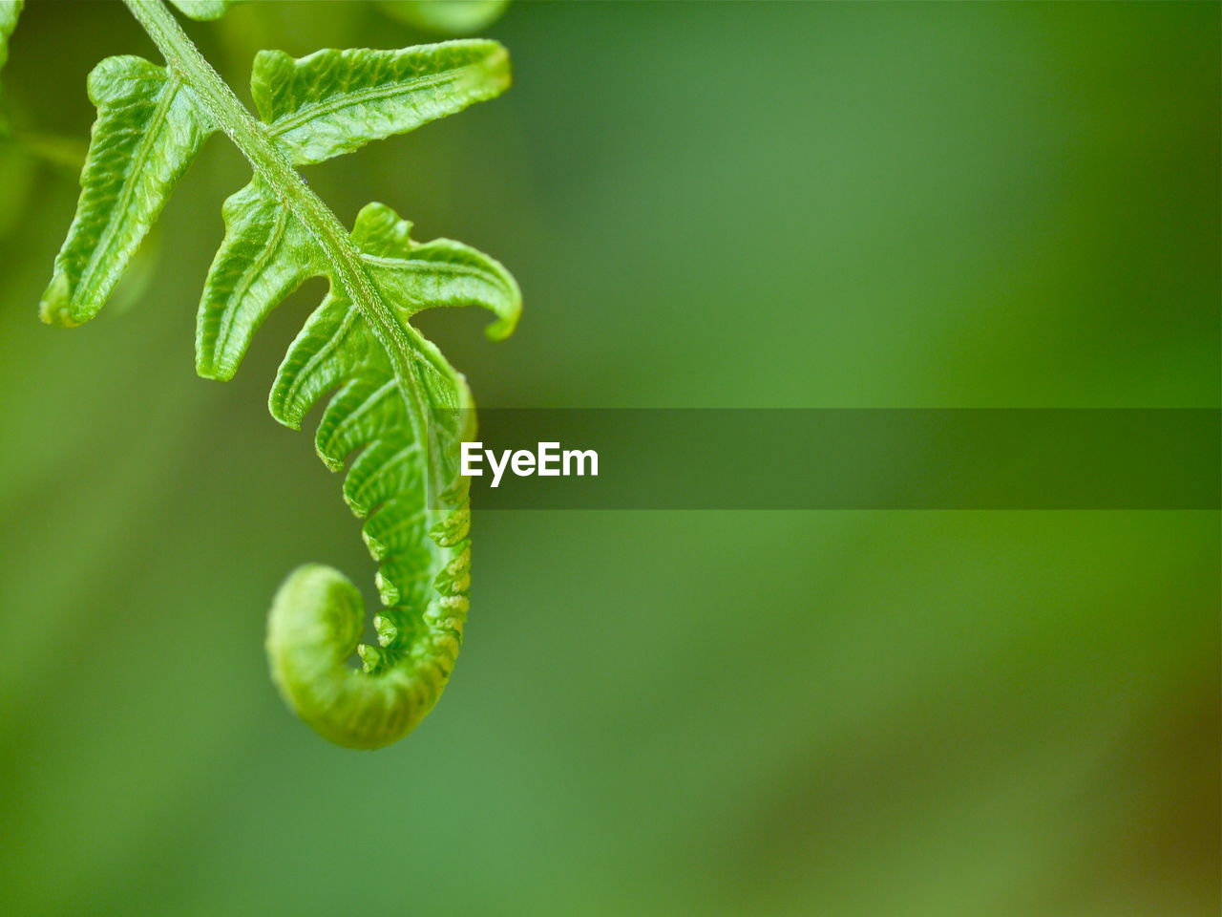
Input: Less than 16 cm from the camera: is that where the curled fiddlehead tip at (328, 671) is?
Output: Yes.
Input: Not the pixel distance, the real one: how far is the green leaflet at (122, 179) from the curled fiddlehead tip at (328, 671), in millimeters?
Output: Straight line: 31 mm.
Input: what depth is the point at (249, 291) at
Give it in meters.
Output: 0.088 m or so.
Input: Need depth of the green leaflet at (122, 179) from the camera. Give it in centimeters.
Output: Its depth is about 8.7 cm.
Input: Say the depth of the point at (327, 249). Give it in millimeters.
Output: I'd say 87 mm.
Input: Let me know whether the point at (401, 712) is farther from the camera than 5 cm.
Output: Yes.
